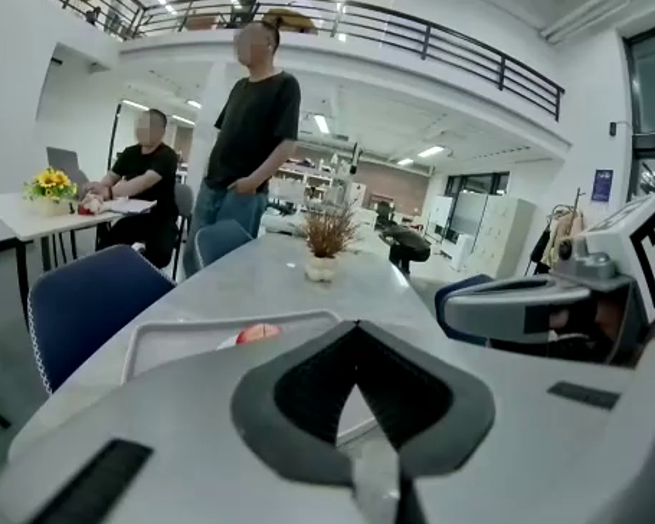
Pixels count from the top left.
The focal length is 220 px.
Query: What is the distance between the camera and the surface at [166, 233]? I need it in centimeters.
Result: 127.8
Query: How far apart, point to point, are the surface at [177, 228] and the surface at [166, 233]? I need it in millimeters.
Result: 123
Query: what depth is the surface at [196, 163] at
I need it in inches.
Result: 100.2
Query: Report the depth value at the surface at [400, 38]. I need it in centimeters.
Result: 183.0
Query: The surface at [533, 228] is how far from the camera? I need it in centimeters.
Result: 271.8
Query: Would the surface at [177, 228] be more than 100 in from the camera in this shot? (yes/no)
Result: no
